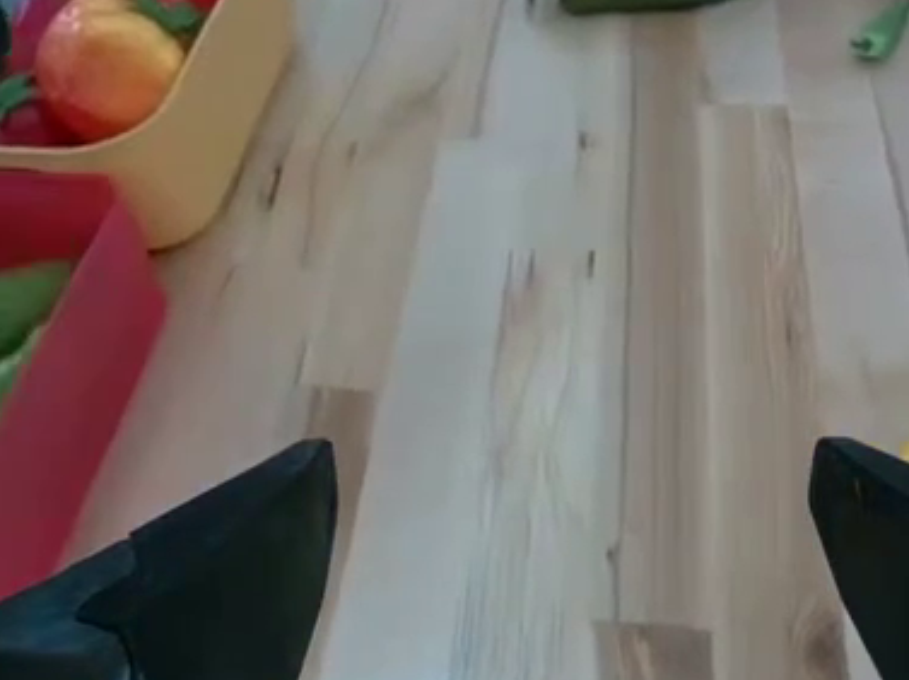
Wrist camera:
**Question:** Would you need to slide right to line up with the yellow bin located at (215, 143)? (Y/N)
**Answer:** N.

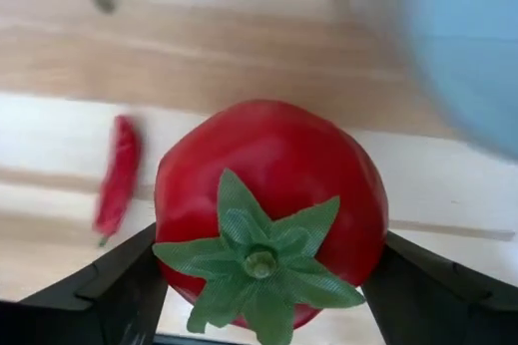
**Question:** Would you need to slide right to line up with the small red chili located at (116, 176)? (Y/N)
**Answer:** N.

